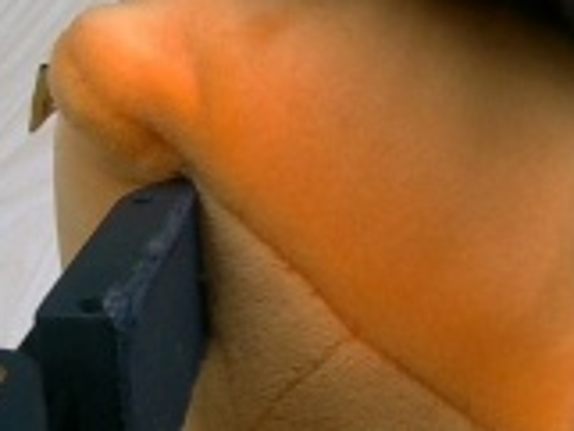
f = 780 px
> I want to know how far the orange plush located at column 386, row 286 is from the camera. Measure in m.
0.088 m
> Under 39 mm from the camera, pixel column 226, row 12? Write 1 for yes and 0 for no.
0
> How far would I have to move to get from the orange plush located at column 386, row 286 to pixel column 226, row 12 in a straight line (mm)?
38 mm
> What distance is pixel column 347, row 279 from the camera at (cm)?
8.8 cm
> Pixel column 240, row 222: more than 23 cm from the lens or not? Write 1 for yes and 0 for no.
0
